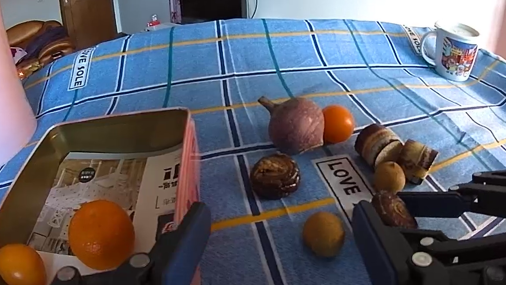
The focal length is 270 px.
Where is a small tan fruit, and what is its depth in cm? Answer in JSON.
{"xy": [324, 233], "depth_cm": 14.8}
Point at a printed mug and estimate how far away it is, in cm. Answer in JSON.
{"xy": [454, 51], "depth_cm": 38.9}
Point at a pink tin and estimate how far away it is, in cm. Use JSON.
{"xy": [121, 124], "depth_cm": 20.8}
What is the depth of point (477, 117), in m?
0.309
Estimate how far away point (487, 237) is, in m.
0.090
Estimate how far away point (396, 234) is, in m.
0.086
